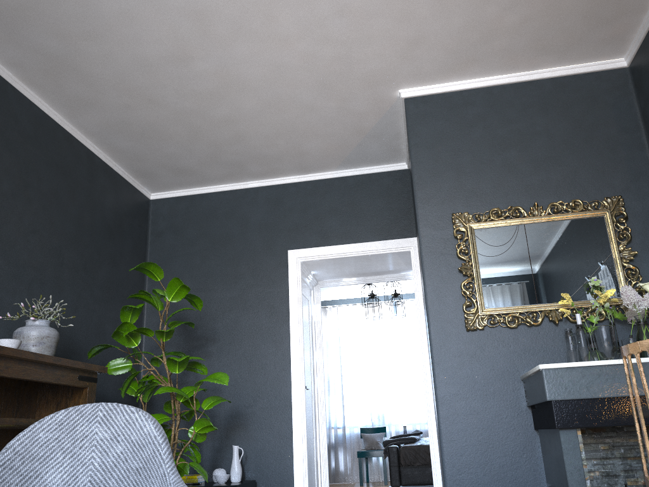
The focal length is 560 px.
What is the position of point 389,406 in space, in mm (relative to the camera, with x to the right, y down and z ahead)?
(1019, 2418, 8813)

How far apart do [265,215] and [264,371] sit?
4.65ft

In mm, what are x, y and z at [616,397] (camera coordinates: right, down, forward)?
(1382, 684, 2655)

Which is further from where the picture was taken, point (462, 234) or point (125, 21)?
point (462, 234)

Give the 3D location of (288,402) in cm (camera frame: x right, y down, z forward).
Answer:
(-30, 124, 463)

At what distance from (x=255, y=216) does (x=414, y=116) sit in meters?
1.89

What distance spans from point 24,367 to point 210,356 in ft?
6.80

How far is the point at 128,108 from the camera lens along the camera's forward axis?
405cm

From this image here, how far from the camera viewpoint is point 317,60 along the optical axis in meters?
3.64

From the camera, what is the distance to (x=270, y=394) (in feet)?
15.4

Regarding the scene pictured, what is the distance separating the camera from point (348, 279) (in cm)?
581

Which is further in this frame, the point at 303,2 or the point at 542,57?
the point at 542,57

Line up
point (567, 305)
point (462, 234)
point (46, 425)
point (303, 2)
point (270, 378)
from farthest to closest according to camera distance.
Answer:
1. point (270, 378)
2. point (462, 234)
3. point (567, 305)
4. point (303, 2)
5. point (46, 425)

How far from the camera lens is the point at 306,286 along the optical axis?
5549mm

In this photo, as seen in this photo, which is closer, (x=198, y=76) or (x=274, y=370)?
(x=198, y=76)

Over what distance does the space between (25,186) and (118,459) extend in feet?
8.86

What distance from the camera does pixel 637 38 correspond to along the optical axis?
355 cm

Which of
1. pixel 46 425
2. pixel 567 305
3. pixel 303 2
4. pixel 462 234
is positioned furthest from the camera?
pixel 462 234

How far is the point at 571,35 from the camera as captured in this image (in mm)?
3523

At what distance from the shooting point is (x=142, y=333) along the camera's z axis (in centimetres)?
377

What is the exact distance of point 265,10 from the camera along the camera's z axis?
10.5 ft

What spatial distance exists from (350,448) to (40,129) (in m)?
6.66

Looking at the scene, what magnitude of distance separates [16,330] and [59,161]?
1429mm
